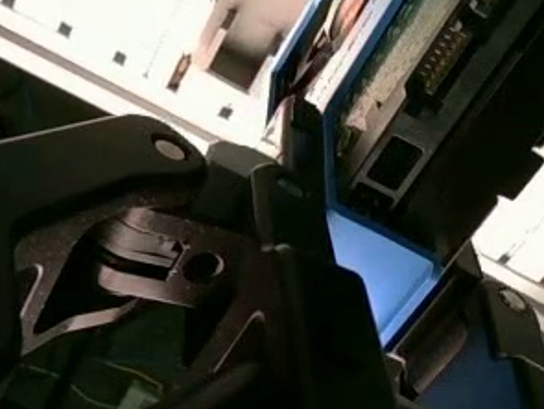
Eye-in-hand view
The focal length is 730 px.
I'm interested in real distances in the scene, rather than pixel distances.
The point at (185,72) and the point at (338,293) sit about 16.7 inches from each other.
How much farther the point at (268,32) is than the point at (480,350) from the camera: 14.1 inches.
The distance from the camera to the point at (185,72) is 19.7 inches.
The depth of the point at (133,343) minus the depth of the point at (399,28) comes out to 56.9 inches.
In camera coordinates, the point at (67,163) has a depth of 3.8 inches.
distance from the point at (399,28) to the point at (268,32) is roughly 13.4 inches
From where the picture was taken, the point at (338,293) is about 3.7 inches away.
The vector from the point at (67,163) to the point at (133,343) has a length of 60.8 inches.
